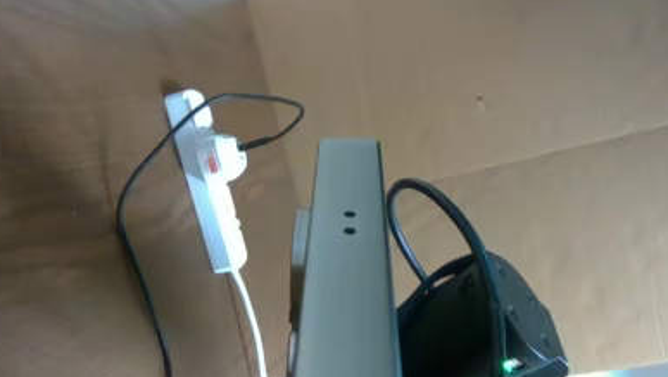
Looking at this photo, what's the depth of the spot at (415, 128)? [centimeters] 99.0 centimeters
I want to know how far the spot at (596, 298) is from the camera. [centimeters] 94.4 centimeters
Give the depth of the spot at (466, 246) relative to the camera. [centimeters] 98.2 centimeters
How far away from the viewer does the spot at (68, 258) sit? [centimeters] 41.3 centimeters
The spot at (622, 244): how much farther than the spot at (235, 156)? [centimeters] 30.0 centimeters
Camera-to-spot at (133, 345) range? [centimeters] 46.3 centimeters
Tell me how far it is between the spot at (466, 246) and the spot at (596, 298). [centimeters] 23.8 centimeters
